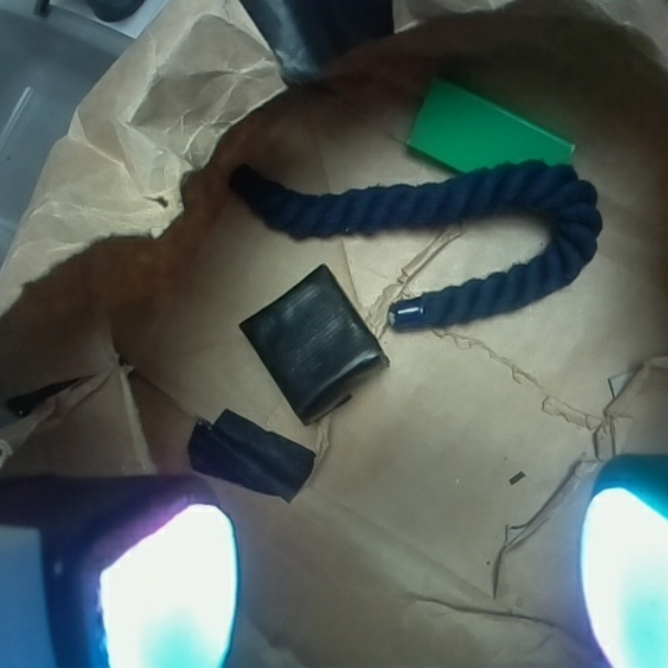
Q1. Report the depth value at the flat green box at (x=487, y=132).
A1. The range from the camera to the flat green box at (x=487, y=132) is 17.3 centimetres.

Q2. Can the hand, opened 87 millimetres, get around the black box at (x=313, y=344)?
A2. Yes.

